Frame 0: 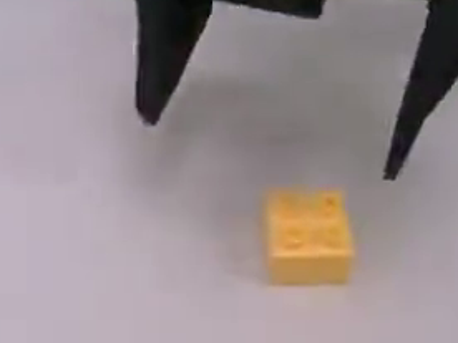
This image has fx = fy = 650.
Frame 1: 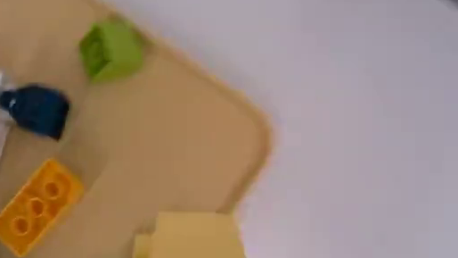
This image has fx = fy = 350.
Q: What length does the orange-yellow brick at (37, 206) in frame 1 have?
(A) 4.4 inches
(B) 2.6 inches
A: (B) 2.6 inches
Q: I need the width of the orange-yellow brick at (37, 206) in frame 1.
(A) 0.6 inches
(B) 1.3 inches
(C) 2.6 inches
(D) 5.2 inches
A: (B) 1.3 inches
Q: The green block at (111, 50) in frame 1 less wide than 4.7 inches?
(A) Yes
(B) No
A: (A) Yes
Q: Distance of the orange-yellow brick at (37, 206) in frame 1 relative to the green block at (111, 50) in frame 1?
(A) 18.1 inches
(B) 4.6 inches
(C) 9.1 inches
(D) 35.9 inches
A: (B) 4.6 inches
